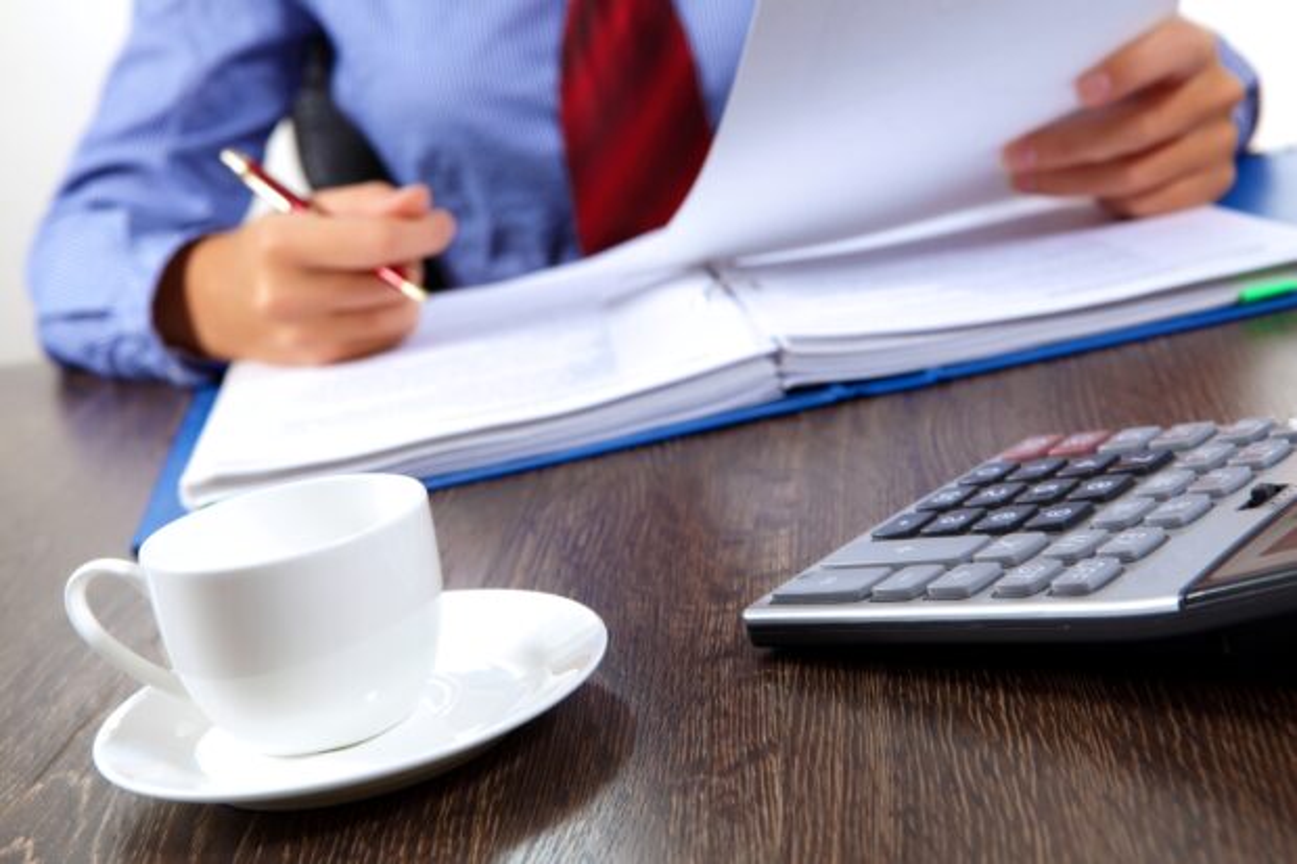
A gripper closing on the white coffee cup at (287, 609) needs an opening of about 8.6 cm.
Physically, the calculator key at (906, 553) is about 4.3 cm in length.
For the white coffee cup at (287, 609) versus the document page at (475, 373), closer to the camera is the white coffee cup.
